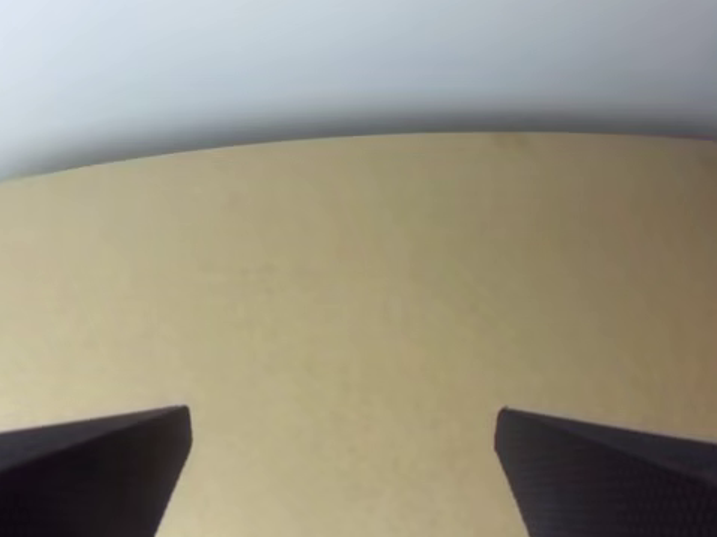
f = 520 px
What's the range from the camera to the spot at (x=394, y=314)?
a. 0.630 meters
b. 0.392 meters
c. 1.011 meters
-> b.
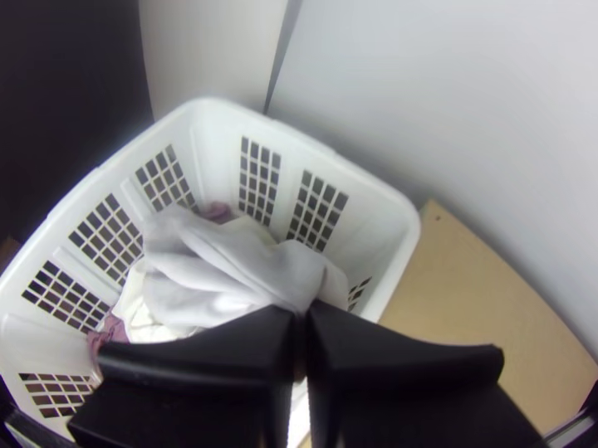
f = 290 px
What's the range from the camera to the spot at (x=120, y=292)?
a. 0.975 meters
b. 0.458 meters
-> b.
